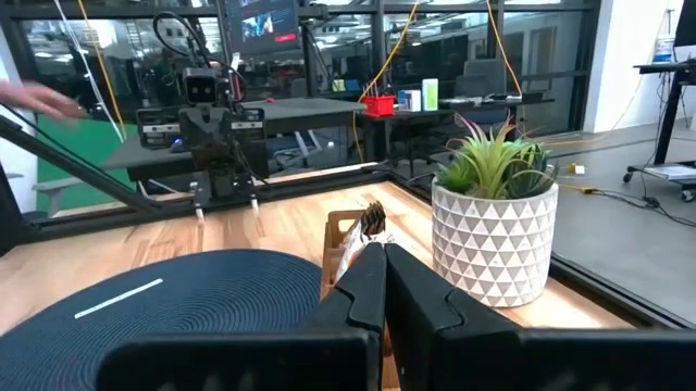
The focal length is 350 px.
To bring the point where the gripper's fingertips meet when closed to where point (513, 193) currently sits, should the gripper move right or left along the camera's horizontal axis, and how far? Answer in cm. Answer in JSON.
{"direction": "right", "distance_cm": 14.8}

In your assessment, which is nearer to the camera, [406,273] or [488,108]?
[406,273]

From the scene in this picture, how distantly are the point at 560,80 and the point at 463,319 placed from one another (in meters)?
5.369

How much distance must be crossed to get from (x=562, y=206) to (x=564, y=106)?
2619 millimetres

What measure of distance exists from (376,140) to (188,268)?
105.63 inches

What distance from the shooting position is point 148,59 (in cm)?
314.0

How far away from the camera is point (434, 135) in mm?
2976

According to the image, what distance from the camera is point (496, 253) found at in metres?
0.350

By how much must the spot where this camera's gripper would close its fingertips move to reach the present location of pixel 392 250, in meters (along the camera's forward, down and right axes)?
(-0.010, -0.003, 0.000)

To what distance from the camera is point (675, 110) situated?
2835mm

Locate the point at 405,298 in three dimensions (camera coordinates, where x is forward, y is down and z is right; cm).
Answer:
(7.6, 2.2, 1.1)

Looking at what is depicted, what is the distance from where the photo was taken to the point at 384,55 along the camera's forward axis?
3.771m

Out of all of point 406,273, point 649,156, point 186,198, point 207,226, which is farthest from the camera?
point 649,156

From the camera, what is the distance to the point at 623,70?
4.300 metres

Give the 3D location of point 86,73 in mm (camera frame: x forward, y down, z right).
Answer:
(3048, -1085, -2340)

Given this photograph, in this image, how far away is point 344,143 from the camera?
3448 mm

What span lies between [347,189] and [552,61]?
470.1cm

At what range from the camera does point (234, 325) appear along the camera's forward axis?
1.189 ft

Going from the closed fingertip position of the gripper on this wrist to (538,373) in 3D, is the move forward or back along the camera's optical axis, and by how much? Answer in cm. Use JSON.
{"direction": "back", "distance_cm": 7.4}

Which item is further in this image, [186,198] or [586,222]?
[586,222]

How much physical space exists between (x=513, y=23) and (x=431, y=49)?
1.092 meters

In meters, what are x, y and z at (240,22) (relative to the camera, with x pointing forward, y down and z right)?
(1.366, -0.684, -0.439)

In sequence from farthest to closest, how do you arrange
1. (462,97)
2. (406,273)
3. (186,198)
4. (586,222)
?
(462,97)
(586,222)
(186,198)
(406,273)

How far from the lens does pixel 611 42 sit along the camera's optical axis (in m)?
4.165

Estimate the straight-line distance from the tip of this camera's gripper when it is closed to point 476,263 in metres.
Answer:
0.283

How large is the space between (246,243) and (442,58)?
3.975 meters

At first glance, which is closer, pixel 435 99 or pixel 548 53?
pixel 435 99
